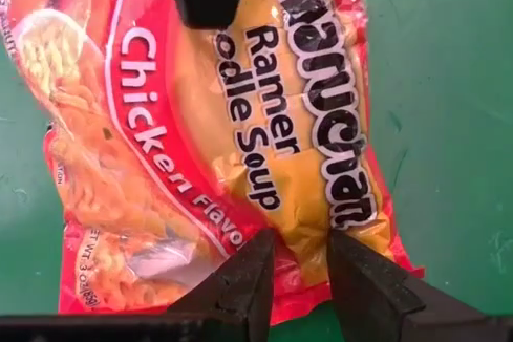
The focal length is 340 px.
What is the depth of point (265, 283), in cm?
7.9
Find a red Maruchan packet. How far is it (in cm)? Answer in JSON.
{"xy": [208, 149], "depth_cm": 10.4}
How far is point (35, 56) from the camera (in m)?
0.104
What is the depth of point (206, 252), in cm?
10.7
